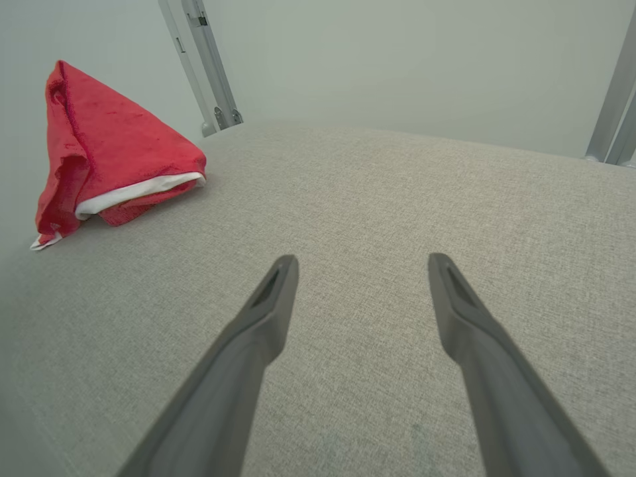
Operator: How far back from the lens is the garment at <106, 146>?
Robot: 361 millimetres
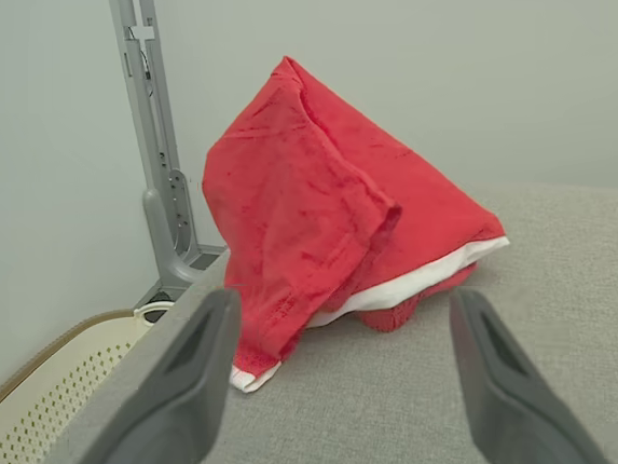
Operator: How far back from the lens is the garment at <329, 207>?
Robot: 304 millimetres
